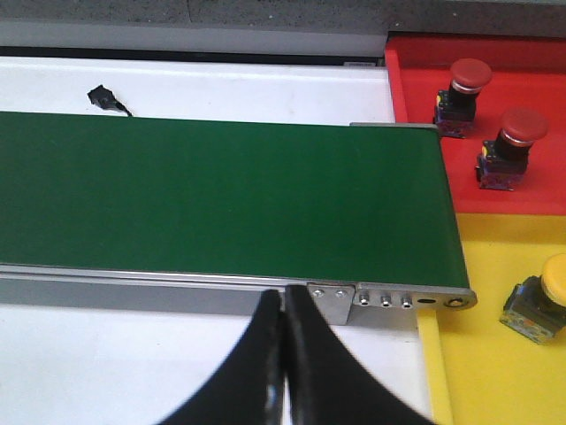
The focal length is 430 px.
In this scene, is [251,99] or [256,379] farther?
[251,99]

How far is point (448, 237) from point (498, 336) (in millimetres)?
94

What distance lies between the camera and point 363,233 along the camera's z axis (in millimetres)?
317

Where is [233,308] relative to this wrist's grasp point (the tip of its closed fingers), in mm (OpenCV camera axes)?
(-40, 51, 222)

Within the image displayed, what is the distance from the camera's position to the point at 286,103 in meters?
0.504

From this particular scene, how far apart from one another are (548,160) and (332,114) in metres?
0.226

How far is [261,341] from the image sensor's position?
3.41 inches

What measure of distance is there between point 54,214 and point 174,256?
0.330 ft

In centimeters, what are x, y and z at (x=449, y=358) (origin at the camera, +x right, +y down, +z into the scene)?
(12.8, 11.7, 33.1)

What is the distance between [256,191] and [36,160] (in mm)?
182

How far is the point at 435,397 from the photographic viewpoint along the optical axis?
0.293 m

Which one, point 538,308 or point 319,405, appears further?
point 538,308

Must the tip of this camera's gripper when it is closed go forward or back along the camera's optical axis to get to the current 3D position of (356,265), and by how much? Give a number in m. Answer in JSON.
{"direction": "forward", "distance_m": 0.185}

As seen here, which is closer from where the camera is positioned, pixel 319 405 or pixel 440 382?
pixel 319 405

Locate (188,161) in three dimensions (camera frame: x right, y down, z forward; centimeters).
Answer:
(-7.5, -3.3, 35.7)

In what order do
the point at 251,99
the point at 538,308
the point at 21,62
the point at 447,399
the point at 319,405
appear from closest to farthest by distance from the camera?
1. the point at 319,405
2. the point at 447,399
3. the point at 538,308
4. the point at 251,99
5. the point at 21,62

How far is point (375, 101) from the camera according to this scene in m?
0.504

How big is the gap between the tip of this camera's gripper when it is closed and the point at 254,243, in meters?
0.197

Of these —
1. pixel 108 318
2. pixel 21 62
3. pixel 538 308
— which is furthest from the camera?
pixel 21 62

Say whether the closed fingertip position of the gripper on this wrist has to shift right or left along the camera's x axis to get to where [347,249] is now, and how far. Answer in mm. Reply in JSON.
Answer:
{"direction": "right", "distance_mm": 45}

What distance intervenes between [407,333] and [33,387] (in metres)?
0.284

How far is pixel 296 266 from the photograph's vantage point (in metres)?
0.302

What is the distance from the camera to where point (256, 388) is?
71 millimetres

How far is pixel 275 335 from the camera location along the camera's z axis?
0.294 ft

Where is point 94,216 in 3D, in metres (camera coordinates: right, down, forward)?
(-0.139, 0.011, 0.326)

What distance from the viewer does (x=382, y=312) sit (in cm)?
35.0

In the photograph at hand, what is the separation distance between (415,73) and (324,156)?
0.242 metres
